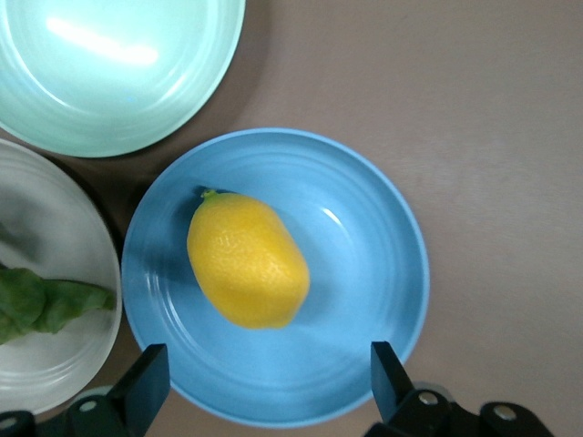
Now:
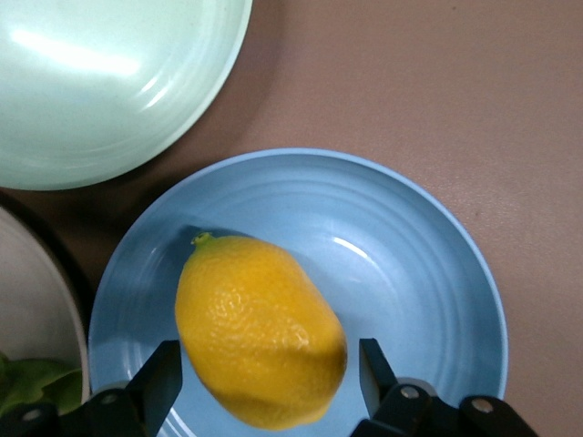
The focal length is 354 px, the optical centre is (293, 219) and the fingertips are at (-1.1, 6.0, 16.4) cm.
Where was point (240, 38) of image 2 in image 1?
[235, 41]
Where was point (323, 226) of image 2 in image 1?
[298, 189]
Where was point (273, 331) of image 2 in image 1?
[254, 257]
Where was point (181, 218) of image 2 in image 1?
[190, 179]
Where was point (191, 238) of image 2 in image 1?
[201, 193]
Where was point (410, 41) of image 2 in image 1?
[369, 43]
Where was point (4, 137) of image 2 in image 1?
[60, 117]
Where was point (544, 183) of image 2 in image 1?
[473, 157]
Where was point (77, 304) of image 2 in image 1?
[113, 241]
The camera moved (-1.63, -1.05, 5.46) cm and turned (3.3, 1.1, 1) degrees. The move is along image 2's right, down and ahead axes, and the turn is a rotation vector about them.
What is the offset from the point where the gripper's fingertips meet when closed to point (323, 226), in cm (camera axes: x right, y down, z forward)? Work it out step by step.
Match in image 1: (298, 189)
Lens distortion: small
Without the rotation = (298, 189) rotated by (-3.3, -1.1, -1) degrees = (291, 209)
Parallax in x = 291 - 323 = -32 px
Pixels from centre = 291 - 293 = -2 px
Depth = (focal length · move right - pixels from centre · move ahead) / parallax = (354 · (-1.63) - (-2) · 5.46) / (-32) = (-577.02 - (-10.92)) / (-32) = -566.1 / (-32) = 17.7 cm
Right of the camera = (x - centre x) · depth / focal length = (323 - 293) · 17.7 / 354 = 1.5 cm
Down from the camera = (y - centre y) · depth / focal length = (226 - 219) · 17.7 / 354 = 0.3 cm
From the fingertips = (right, down, depth) - fingertips = (1.5, 0.3, 17.7) - (-1.1, 6.0, 16.4) = (2.6, -5.7, 1.3) cm
Between the fingers? no
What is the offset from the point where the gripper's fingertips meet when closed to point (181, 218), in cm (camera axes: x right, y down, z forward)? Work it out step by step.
Match in image 1: (190, 179)
Lens distortion: small, but the point shifts too little to triangulate reliably
Estimated depth ≈ 15.9 cm
Right of the camera = (x - centre x) · depth / focal length = (181 - 293) · 15.9 / 354 = -5.0 cm
Down from the camera = (y - centre y) · depth / focal length = (218 - 219) · 15.9 / 354 = 0.0 cm
From the fingertips = (right, down, depth) - fingertips = (-5.0, 0.0, 15.9) - (-1.1, 6.0, 16.4) = (-3.9, -6.0, -0.5) cm
Between the fingers? no
